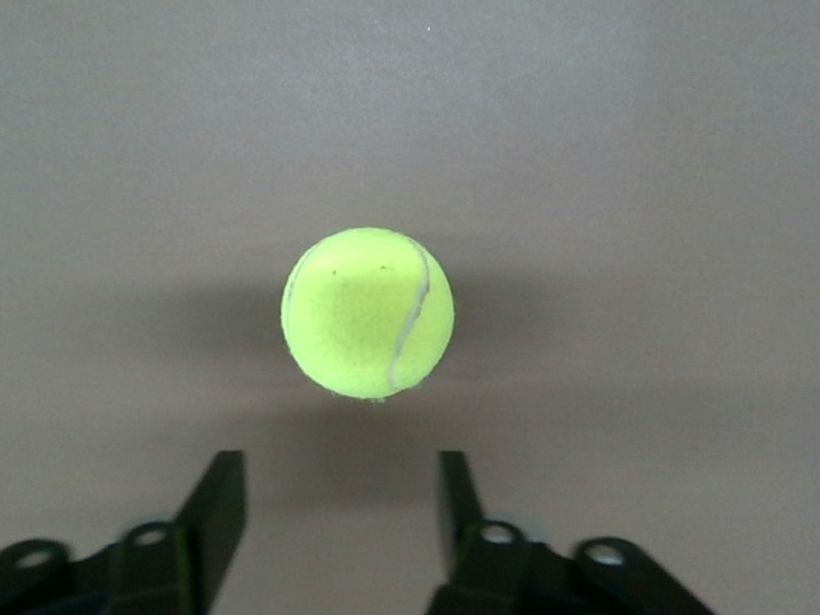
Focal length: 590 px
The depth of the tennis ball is 204 mm.
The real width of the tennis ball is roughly 63 mm.
